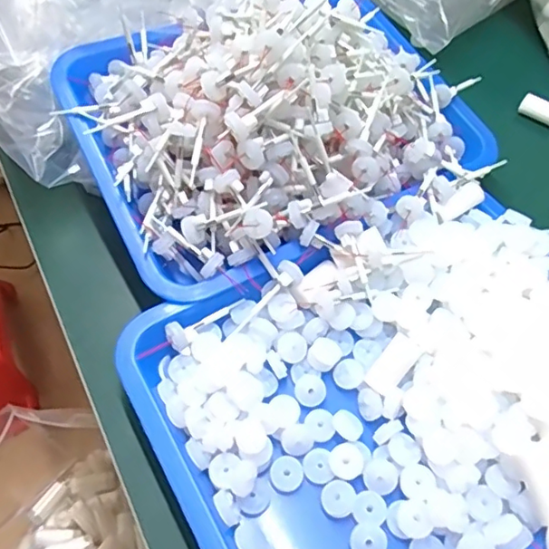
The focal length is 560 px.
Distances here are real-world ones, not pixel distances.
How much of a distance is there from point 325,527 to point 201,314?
0.160 m

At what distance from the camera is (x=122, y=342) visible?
0.377 meters

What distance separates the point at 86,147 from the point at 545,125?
451mm

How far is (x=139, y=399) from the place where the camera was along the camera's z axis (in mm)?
352

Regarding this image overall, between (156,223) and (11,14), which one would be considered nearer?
(156,223)

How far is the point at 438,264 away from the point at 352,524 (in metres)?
0.191

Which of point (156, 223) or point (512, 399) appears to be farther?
point (156, 223)

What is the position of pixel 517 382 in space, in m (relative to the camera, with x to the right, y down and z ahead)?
(0.157, 0.070, 0.361)

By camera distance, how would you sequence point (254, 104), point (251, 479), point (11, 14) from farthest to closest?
point (11, 14) → point (254, 104) → point (251, 479)

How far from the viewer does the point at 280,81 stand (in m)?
0.395

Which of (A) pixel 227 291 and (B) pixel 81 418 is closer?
(A) pixel 227 291

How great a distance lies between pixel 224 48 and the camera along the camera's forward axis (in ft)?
1.350

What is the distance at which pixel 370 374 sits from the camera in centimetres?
38.0

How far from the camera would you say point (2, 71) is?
0.460 metres

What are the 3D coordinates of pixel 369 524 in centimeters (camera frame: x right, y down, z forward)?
(5.6, 14.7, 33.1)

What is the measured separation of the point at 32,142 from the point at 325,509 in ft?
1.214

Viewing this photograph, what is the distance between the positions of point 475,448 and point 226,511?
0.154 m

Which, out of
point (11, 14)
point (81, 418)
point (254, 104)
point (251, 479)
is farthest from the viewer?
point (81, 418)

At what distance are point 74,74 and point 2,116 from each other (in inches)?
2.81

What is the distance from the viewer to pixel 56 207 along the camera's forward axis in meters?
0.496

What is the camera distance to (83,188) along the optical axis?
19.44 inches

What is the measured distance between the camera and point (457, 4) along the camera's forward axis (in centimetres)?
64.4

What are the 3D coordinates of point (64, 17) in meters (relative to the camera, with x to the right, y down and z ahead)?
(-0.179, -0.219, 0.472)
